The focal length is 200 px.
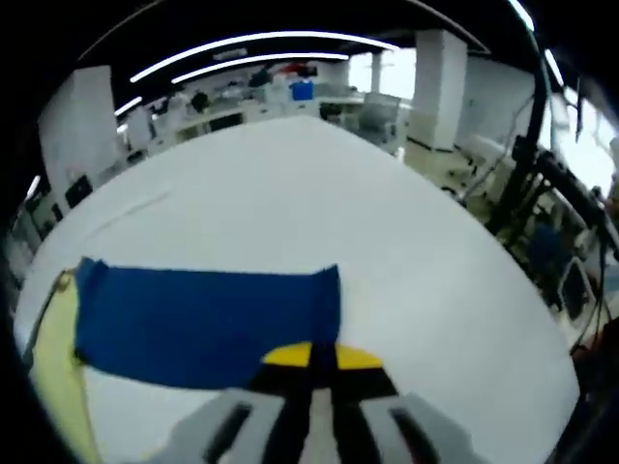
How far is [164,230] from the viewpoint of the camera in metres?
0.211

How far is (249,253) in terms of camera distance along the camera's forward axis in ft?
0.598

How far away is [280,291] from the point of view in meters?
0.152

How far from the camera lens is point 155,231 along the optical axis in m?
0.211

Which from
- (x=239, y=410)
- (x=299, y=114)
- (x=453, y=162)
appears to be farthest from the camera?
(x=453, y=162)

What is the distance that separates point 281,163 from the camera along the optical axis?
0.329 metres

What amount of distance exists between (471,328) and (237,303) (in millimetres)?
191

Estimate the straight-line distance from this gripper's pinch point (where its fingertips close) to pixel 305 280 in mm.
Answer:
49

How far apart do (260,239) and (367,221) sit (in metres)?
0.113

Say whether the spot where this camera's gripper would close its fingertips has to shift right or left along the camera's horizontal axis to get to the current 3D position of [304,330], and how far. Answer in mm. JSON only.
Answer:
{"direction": "left", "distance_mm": 21}

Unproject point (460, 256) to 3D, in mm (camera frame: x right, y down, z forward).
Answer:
(151, 8, 179)

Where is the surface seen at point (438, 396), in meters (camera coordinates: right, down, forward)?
(0.080, 0.099, 0.091)

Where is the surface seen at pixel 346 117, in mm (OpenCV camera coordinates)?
(321, -1533, 1984)

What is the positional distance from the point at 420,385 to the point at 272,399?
0.332 ft

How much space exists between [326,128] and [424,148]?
133.47 inches

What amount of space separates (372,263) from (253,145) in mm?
414

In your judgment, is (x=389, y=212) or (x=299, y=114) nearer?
(x=389, y=212)

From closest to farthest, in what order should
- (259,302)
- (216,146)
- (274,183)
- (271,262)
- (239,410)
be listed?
(239,410) → (259,302) → (271,262) → (274,183) → (216,146)

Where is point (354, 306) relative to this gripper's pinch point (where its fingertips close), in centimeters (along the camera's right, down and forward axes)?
(1.5, -1.2, 1.8)

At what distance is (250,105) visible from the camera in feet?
5.321

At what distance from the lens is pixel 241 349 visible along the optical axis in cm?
11.8

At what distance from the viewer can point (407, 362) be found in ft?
0.371

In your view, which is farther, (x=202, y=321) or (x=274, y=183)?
(x=274, y=183)

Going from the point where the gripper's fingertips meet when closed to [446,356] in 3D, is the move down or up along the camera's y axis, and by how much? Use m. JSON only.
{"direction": "down", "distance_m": 0.023}

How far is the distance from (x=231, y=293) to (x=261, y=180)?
196 mm

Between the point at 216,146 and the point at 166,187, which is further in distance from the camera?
the point at 216,146

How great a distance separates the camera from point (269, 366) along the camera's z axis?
8.0 cm
